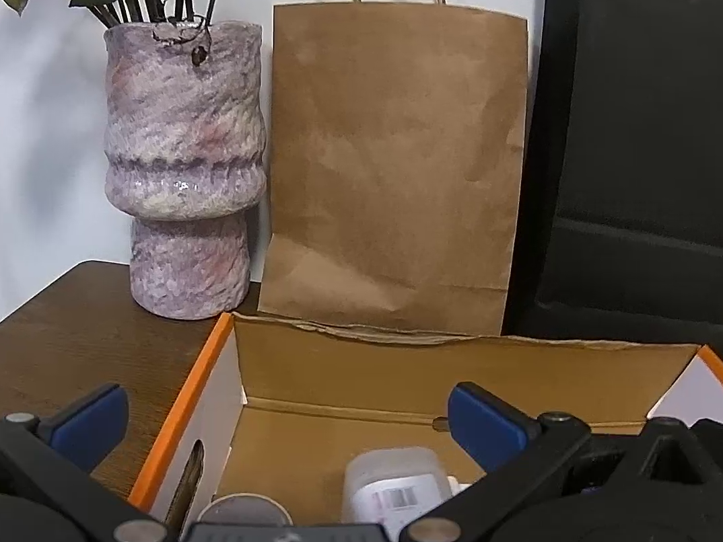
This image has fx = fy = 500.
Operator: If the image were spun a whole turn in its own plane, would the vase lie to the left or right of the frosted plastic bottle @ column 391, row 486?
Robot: left
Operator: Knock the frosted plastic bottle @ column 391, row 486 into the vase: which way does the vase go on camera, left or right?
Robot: left
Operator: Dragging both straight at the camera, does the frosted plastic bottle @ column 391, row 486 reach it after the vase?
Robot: no
